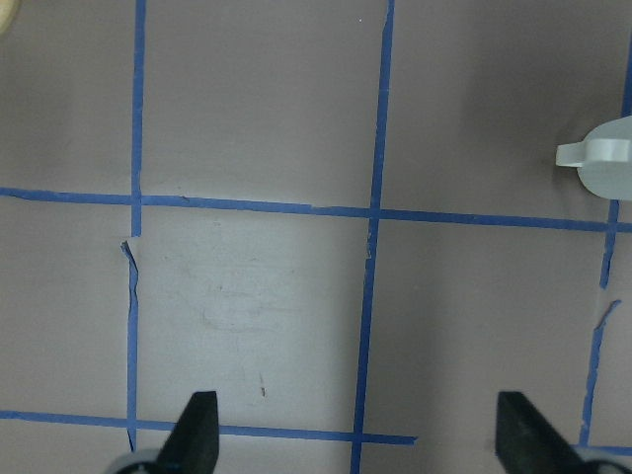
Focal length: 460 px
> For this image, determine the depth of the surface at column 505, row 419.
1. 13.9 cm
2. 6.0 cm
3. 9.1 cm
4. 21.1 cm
1
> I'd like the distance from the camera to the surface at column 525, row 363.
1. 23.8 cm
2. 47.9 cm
2
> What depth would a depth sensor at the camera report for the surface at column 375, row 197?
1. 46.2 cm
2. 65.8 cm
1
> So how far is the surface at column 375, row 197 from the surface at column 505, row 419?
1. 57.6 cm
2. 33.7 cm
2
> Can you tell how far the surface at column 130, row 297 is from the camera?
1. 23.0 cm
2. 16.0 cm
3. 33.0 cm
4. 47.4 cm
4
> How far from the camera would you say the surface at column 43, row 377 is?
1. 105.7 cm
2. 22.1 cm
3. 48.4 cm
3
